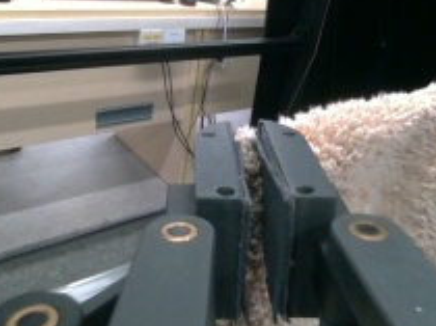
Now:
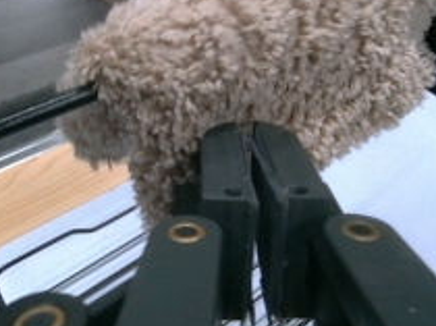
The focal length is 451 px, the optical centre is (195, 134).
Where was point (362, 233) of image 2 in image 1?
on the gripper
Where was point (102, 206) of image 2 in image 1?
out of view
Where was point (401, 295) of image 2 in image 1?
on the gripper
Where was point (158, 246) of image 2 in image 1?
on the gripper
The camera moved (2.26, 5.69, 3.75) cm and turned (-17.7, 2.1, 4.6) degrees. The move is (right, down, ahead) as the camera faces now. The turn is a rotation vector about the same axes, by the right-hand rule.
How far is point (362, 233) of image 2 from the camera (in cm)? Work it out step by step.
Match in image 1: it moves with the camera, so can't triangulate
Estimated depth ≈ 6.8 cm
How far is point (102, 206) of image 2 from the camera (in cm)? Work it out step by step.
Match in image 1: out of view, so can't triangulate
Estimated depth ≈ 39.0 cm
